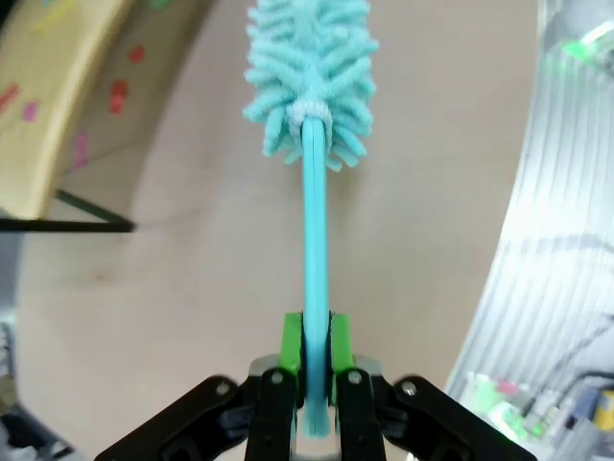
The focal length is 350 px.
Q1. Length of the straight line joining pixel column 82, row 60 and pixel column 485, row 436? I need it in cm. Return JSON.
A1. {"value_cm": 33.5}

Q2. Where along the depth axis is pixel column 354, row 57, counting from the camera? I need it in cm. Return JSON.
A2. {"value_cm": 14.4}

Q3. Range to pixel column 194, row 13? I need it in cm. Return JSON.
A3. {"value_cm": 37.3}

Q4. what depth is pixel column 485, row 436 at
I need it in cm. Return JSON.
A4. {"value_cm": 7.6}

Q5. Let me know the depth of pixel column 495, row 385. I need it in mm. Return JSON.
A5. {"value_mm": 461}

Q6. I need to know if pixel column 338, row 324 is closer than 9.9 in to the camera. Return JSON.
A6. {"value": true}

